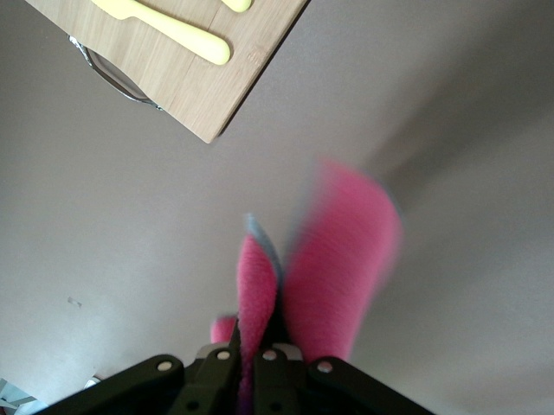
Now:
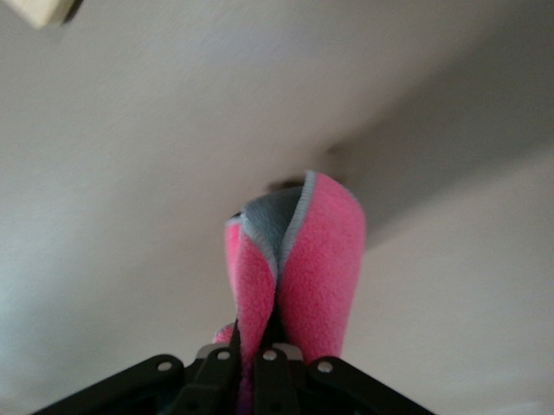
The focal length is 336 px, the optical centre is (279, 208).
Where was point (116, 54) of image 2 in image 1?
[248, 147]
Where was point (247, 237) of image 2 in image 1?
moved
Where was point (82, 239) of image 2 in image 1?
[220, 260]
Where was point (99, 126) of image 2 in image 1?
[235, 188]
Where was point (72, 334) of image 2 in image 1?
[206, 332]
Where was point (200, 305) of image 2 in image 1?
hidden
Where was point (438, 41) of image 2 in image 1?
[445, 120]
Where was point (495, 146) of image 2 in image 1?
[500, 177]
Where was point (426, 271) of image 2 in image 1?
[469, 268]
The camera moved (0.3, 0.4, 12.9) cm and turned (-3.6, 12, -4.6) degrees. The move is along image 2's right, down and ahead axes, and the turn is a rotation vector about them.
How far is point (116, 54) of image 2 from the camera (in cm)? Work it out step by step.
Same point in image 1: (248, 147)
Lens distortion: small
Without the rotation = (248, 147) rotated by (3.6, -12, 4.6) degrees = (180, 116)
Shift in x = 180 - 116 = 64 px
Pixels from centre = 180 - 279 = -99 px
Depth = (focal length · move right - pixels from centre · move ahead) / shift = (336 · 0.3 - (-99) · 12.9) / 64 = (100.8 - (-1277.1)) / 64 = 1377.9 / 64 = 21.5 cm
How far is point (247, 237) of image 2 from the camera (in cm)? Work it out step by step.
Same point in image 1: it moved, so can't triangulate
Depth by eye ≈ 14.8 cm
